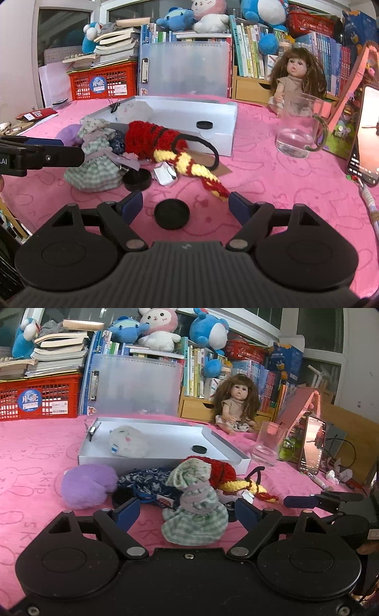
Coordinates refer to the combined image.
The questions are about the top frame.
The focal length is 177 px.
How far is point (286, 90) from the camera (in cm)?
45.1
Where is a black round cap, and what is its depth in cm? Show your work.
Location: (172, 216)
Opposite edges: (153, 214), (190, 214)
Span in the image = 190 - 153 = 37 px
Real span ≈ 3.4 cm
Distance = focal length * real span / span in the image = 177 * 3.4 / 37 = 16.3 cm
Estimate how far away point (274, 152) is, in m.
0.272
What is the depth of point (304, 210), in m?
0.075
